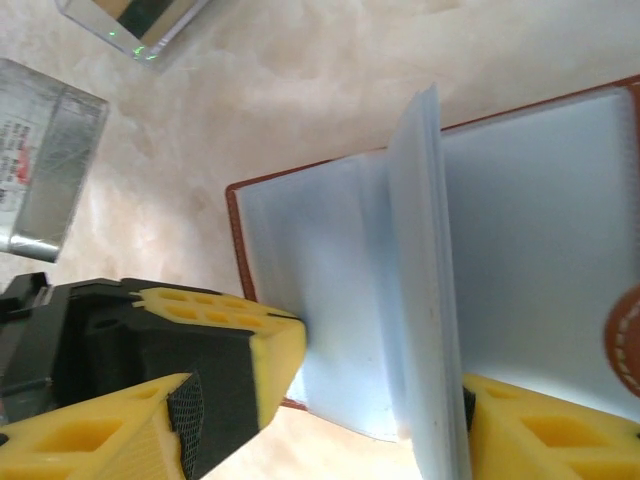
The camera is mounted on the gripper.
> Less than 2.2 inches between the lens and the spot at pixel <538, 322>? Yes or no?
no
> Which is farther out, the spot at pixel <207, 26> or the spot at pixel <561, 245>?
the spot at pixel <207, 26>
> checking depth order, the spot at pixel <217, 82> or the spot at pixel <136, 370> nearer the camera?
the spot at pixel <136, 370>
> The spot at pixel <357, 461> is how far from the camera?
around 6.3 inches
